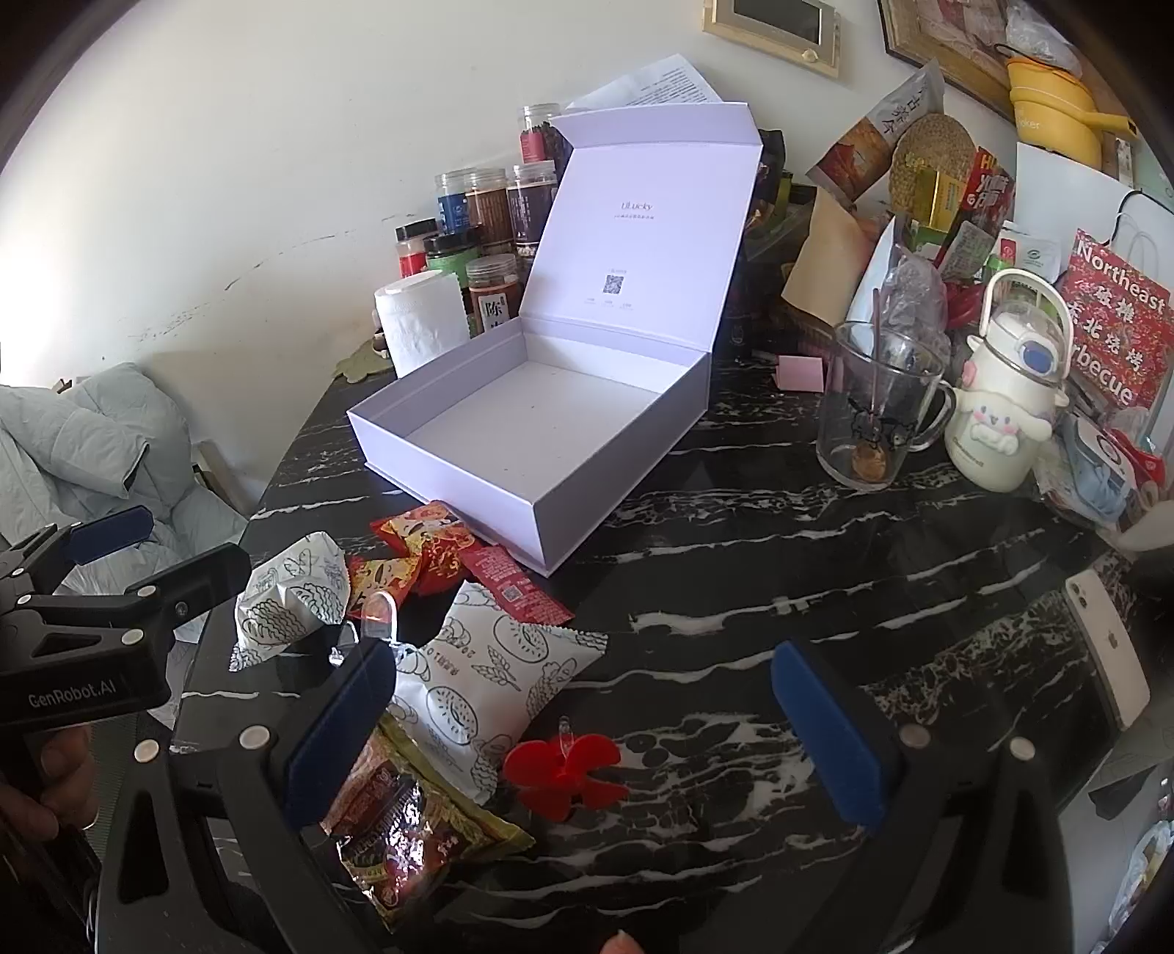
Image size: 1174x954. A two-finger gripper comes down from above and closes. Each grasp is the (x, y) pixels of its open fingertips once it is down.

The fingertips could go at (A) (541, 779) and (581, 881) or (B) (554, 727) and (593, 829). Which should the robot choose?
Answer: B

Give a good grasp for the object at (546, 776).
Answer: [[558, 732], [579, 825]]

